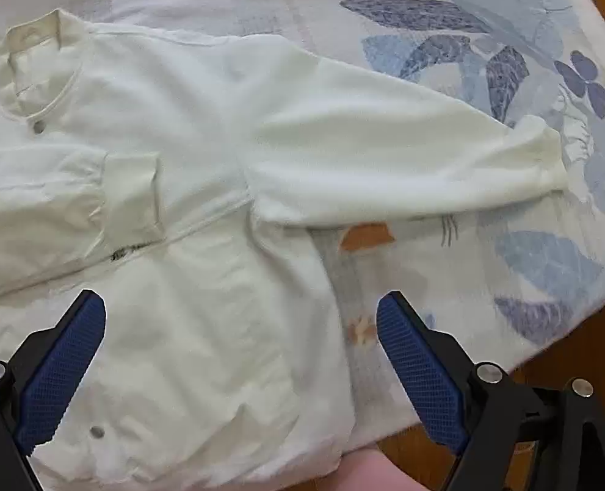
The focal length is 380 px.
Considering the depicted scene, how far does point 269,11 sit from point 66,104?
11.55 inches

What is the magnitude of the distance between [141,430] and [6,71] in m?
0.480

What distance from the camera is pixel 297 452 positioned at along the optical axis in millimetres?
358

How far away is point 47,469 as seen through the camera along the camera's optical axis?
0.985ft

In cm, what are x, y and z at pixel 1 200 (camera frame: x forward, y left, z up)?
(31.1, 32.8, 3.9)

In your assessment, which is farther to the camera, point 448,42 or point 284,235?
point 448,42

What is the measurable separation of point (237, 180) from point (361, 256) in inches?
6.15

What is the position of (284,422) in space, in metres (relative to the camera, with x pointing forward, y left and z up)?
(0.358, 0.013, -0.184)

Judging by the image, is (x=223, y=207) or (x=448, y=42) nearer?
(x=223, y=207)

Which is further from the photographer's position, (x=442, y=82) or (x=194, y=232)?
(x=442, y=82)

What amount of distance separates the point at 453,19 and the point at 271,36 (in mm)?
309

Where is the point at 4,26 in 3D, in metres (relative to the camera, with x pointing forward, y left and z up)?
(0.358, 0.447, 0.327)

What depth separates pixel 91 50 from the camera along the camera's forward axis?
362 mm

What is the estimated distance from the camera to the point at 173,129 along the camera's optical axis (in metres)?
0.370

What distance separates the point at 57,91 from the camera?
1.146 ft

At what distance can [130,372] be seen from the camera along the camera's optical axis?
33.4cm

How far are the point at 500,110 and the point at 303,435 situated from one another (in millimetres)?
489

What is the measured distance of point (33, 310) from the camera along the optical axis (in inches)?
12.88

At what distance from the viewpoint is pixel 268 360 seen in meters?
0.362

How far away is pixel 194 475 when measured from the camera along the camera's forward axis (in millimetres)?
340

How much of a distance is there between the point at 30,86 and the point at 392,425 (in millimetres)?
612
